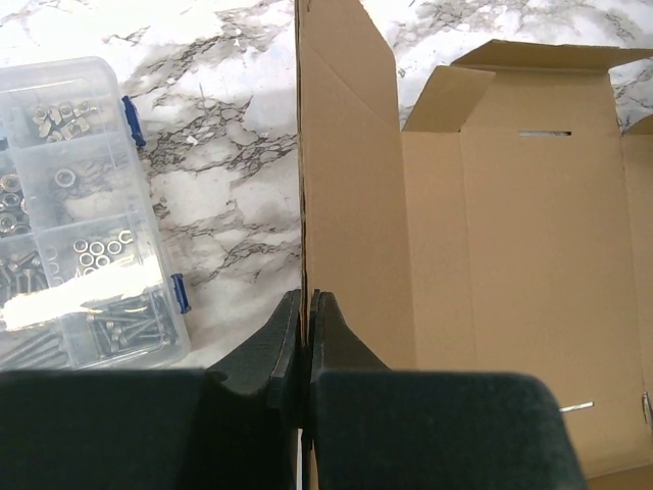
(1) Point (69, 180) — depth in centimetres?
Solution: Somewhere near 27.5 centimeters.
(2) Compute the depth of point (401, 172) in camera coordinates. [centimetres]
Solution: 33.3 centimeters, roughly.
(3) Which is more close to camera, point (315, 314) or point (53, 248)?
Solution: Point (315, 314) is closer to the camera.
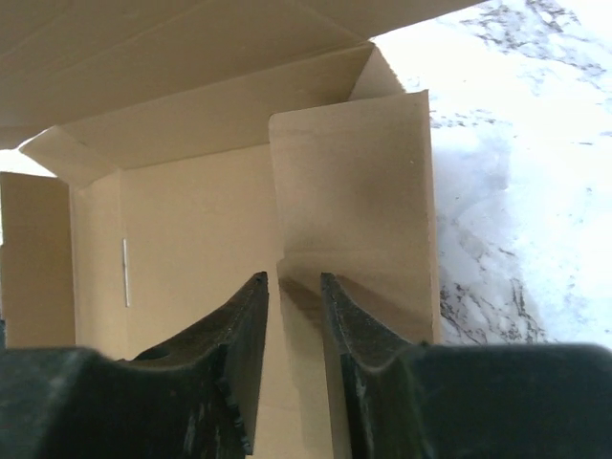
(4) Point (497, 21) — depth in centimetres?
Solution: Somewhere near 20.6 centimeters.
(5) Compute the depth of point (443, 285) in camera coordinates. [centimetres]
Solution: 22.2 centimeters, roughly.
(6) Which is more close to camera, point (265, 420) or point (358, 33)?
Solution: Point (358, 33) is closer to the camera.
